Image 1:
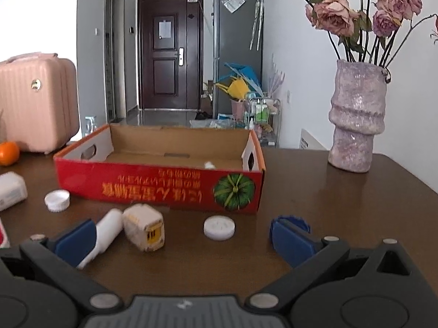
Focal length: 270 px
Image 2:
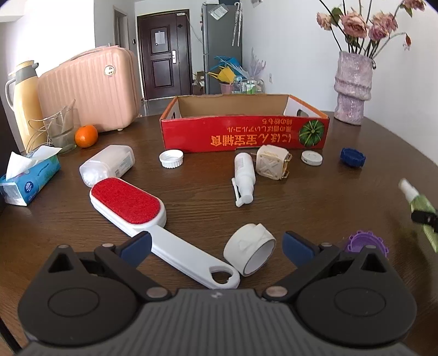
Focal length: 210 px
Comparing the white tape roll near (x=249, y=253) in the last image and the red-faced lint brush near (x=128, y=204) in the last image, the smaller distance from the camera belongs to the white tape roll.
